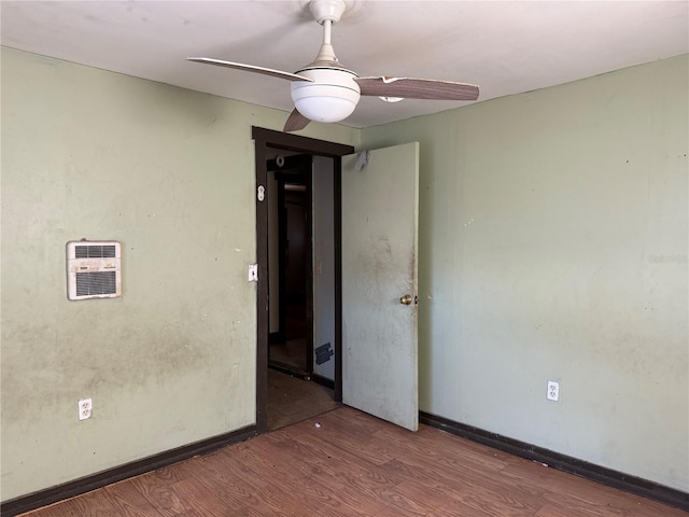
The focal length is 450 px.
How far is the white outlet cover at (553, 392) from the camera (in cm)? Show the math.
Endpoints: (553, 381), (552, 401)
Actual span ≈ 11.8 cm
Span in the image = √((553 - 552)² + (401 - 381)²) = 20 px
Distance from the camera = focal length × actual span / span in the image = 450 × 11.8 / 20 = 265.5 cm
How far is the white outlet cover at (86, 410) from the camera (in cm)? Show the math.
Endpoints: (85, 398), (85, 420)
Actual span ≈ 11.2 cm
Span in the image = 420 - 398 = 22 px
Distance from the camera = focal length × actual span / span in the image = 450 × 11.2 / 22 = 229.1 cm
